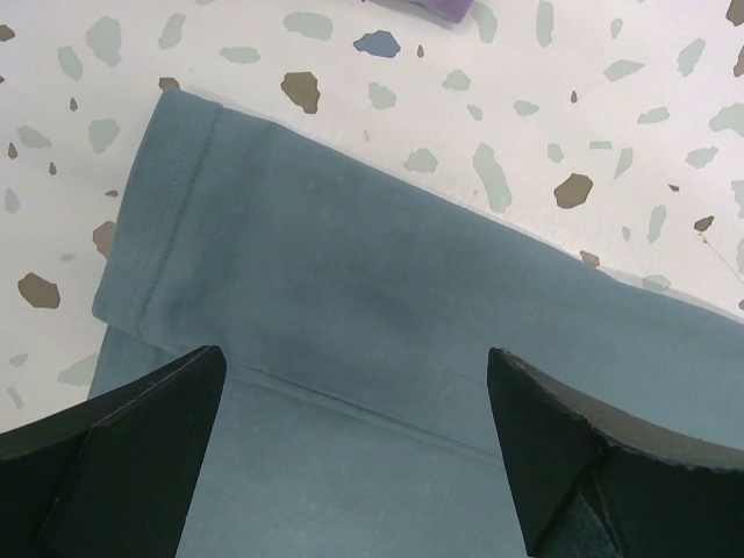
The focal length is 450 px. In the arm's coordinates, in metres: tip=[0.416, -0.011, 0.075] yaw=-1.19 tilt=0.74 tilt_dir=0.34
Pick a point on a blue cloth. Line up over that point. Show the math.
Blue cloth: pixel (355, 297)
Spot straight below the gripper: (355, 321)
Offset right in the picture ~ 0.000 m
Offset up in the picture ~ 0.011 m
Picture right, in the arm's axes = (cos(yaw), sin(yaw)) = (cos(-1.19), sin(-1.19)) = (0.372, -0.928)
Picture up, in the arm's axes = (-sin(yaw), cos(yaw)) = (0.928, 0.372)
Move = offset right * picture right + offset up * picture up = 0.000 * (0.372, -0.928) + 0.011 * (0.928, 0.372) = (0.010, 0.004) m
New position = tip + move = (0.416, -0.011) + (0.010, 0.004) = (0.426, -0.007) m
Length of the move = sqrt(0.010**2 + 0.004**2) = 0.011 m
Lined up before the move (within 0.02 m)? 0.011 < 0.02, so yes
